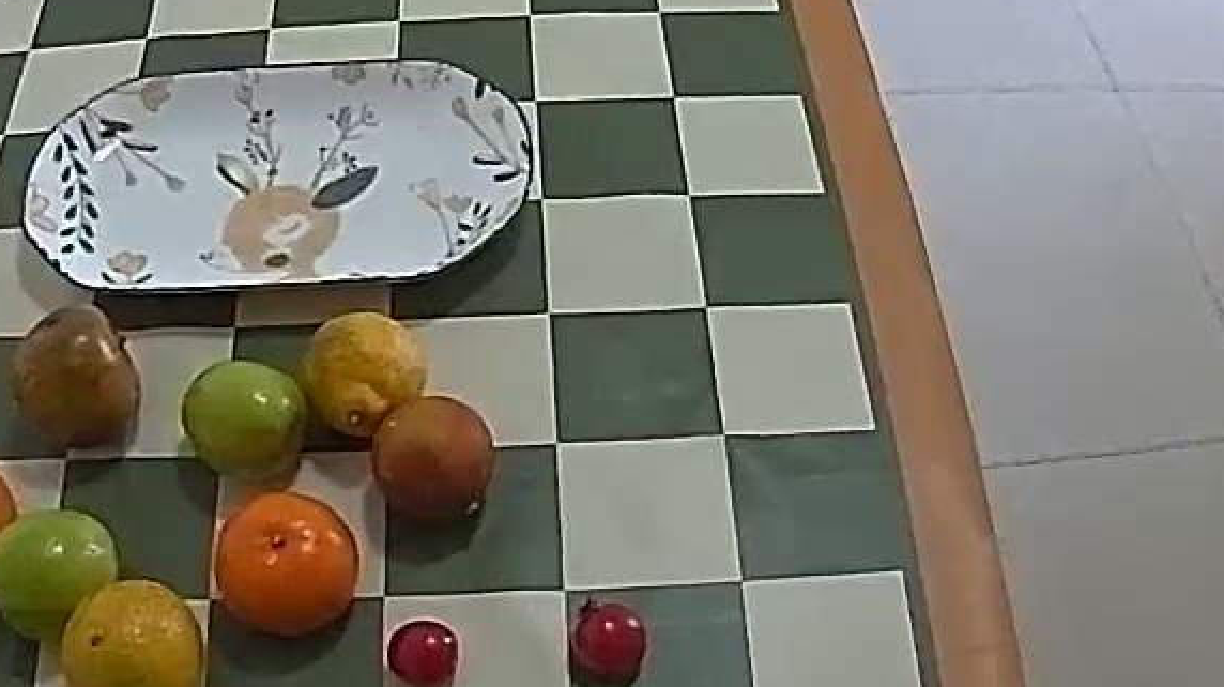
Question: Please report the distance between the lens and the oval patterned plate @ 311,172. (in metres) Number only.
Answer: 0.712

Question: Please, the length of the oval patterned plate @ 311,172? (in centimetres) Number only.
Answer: 27.8

